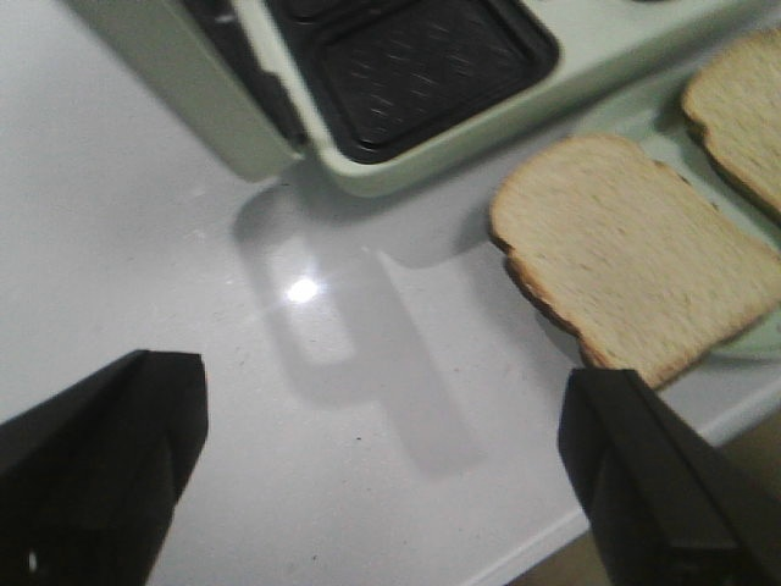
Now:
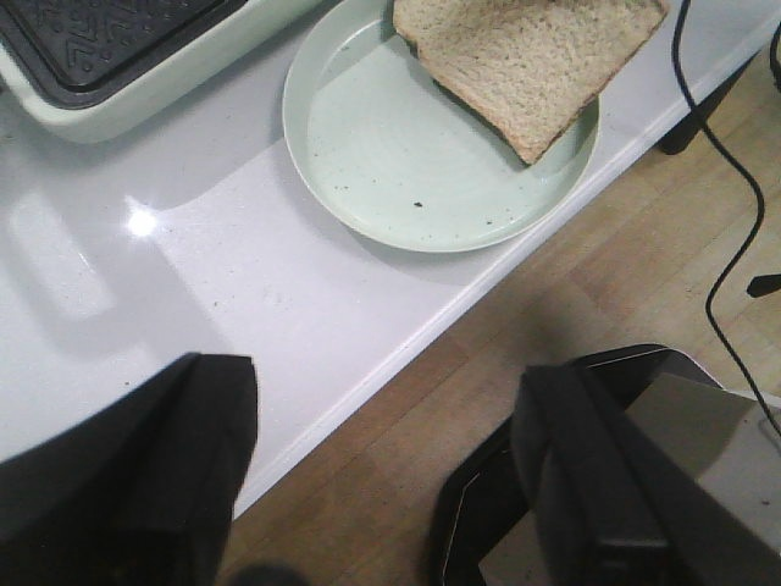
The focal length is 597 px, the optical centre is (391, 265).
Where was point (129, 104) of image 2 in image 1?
[412, 164]
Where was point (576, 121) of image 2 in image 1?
out of view
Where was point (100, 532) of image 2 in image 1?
on the gripper
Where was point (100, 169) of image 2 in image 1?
[359, 224]
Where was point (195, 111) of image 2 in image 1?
[455, 180]
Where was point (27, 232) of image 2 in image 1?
[286, 273]
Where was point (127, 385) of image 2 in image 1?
[359, 440]
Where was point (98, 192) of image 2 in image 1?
[354, 245]
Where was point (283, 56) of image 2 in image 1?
[549, 137]
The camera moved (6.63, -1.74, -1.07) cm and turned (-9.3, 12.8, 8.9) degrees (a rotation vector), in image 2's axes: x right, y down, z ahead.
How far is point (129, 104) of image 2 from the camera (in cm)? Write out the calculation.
In image 1: (412, 164)
Lens distortion: small
With the camera's turn undone = (412, 164) rotated by (9.3, -12.8, -8.9) degrees = (251, 66)
Parallax in x = 251 − 129 = 122 px
Pixels from centre = 251 − 391 = -140 px
Depth = (focal length × move right − pixels from centre × move ahead) / parallax = (597 × 6.63 − (-140) × (-1.07)) / 122 = (3958.11 − 149.8) / 122 = 3808.31 / 122 = 31.2 cm
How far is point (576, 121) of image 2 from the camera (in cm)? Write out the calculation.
In image 1: out of view, so can't triangulate
Depth by eye ≈ 35.3 cm
